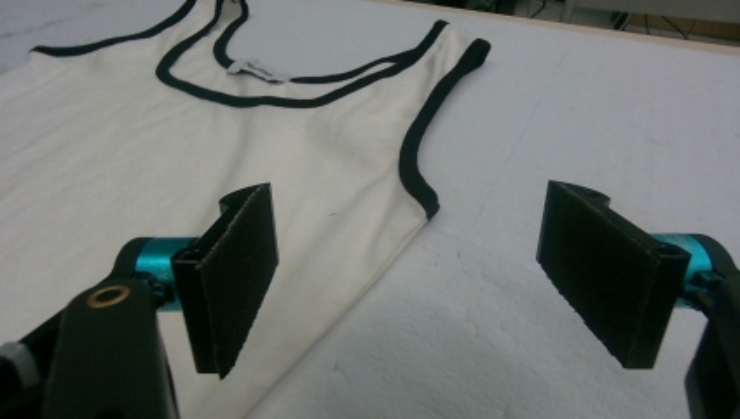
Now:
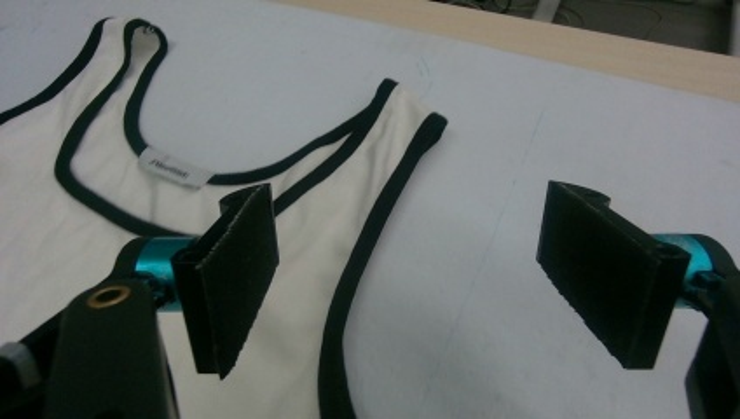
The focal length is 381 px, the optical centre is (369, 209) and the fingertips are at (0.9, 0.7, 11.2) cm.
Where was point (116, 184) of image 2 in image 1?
[208, 82]
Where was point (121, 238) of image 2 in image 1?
[216, 109]
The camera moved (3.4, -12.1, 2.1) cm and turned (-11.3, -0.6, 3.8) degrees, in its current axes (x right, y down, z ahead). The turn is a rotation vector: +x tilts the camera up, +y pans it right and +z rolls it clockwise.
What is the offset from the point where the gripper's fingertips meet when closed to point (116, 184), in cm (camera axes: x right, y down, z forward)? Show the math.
Match in image 1: (208, 82)
Lens distortion: small
With the camera's turn undone = (208, 82) rotated by (11.3, 0.6, -3.8) degrees = (187, 5)
Shift in y = 5 - 184 = -179 px
Pixels from centre = 5 - 209 = -204 px
Depth = (focal length * move down - pixels from centre * move ahead) / shift = (381 * (-12.1) - (-204) * 2.1) / (-179) = (-4610.1 - (-428.4)) / (-179) = -4181.7 / (-179) = 23.4 cm
Right of the camera ~ -15.7 cm
Down from the camera ~ -1.5 cm
Offset = (right, down, depth) - fingertips = (-15.7, -1.5, 23.4) - (0.9, 0.7, 11.2) = (-16.6, -2.2, 12.2) cm
Would the fingertips close on that exact spot? no
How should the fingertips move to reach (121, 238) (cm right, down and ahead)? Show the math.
Match in image 1: (216, 109)
Lens distortion: small
With the camera's turn undone = (216, 109) rotated by (11.3, 0.6, -3.8) degrees = (200, 35)
Shift in y = 35 - 238 = -203 px
Pixels from centre = 35 - 209 = -174 px
Depth = (focal length * move down - pixels from centre * move ahead) / shift = (381 * (-12.1) - (-174) * 2.1) / (-203) = (-4610.1 - (-365.4)) / (-203) = -4244.7 / (-203) = 20.9 cm
Right of the camera ~ -13.8 cm
Down from the camera ~ 1.6 cm
Offset = (right, down, depth) - fingertips = (-13.8, 1.6, 20.9) - (0.9, 0.7, 11.2) = (-14.7, 0.9, 9.7) cm
Would the fingertips close on that exact spot? no
